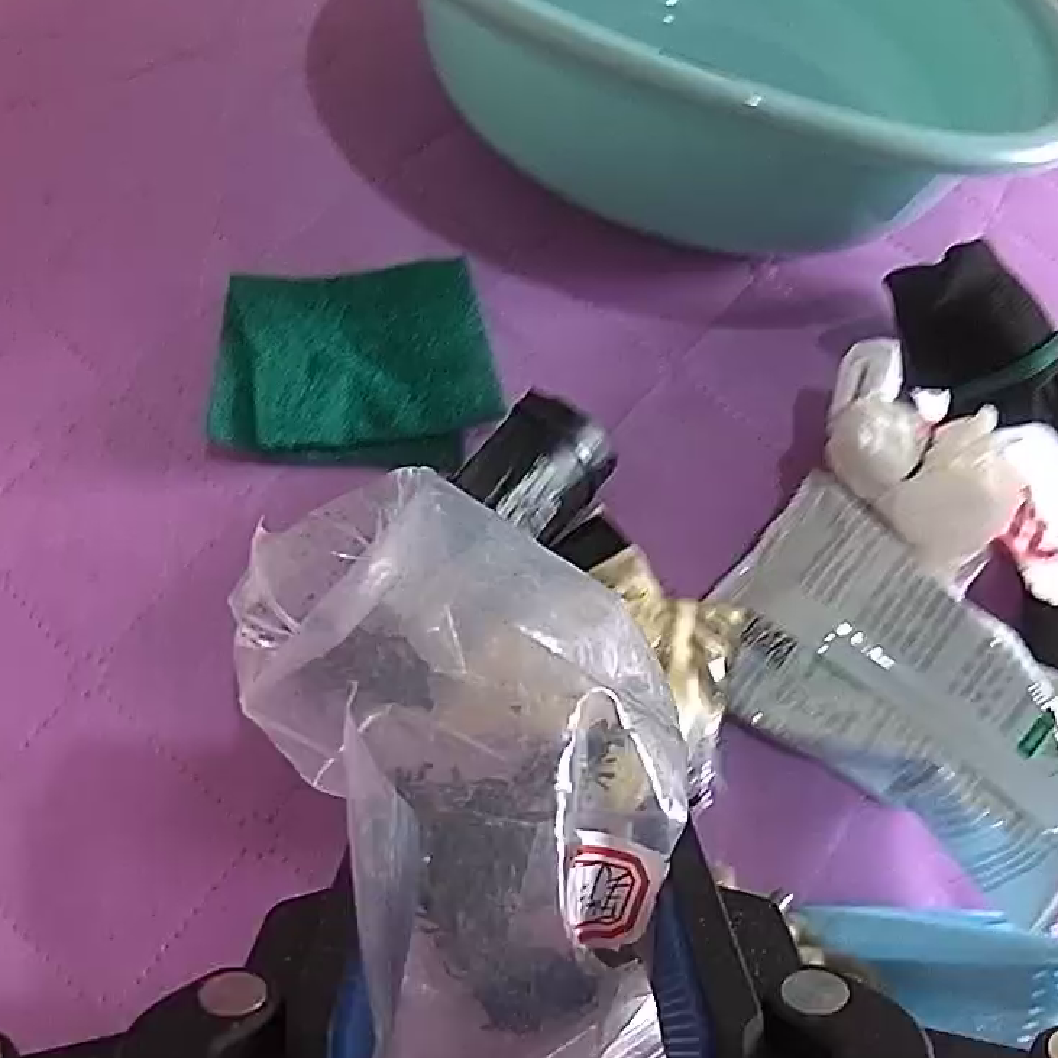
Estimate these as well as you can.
| width of the green cloth in scene | 8 cm |
| more distant: the light blue basin or the green cloth | the light blue basin |
